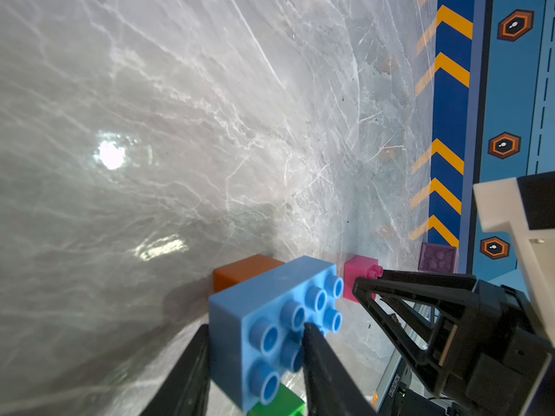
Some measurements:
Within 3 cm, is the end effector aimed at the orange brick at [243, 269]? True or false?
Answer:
True
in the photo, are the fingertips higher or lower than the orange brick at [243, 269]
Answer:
Lower
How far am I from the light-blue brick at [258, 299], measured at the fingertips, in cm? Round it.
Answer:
~2 cm
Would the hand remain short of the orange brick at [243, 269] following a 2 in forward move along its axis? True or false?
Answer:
False
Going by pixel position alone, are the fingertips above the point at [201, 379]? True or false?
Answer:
True
